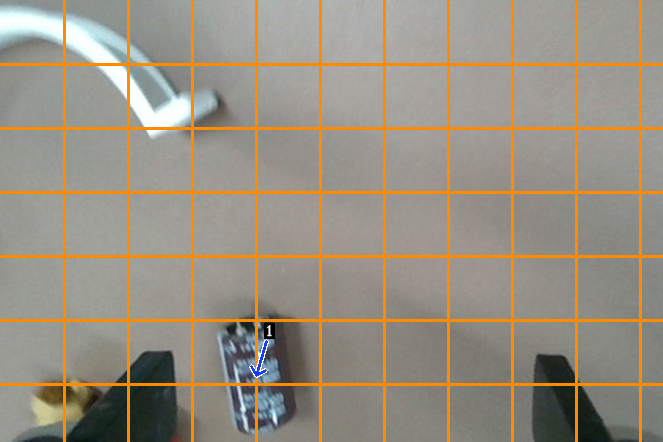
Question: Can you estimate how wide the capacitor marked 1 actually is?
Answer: It measures about 3.0 cm.

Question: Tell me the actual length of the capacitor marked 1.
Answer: Maybe 5.3 cm.

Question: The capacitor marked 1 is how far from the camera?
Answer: The capacitor marked 1 sits about 27.7 cm away.

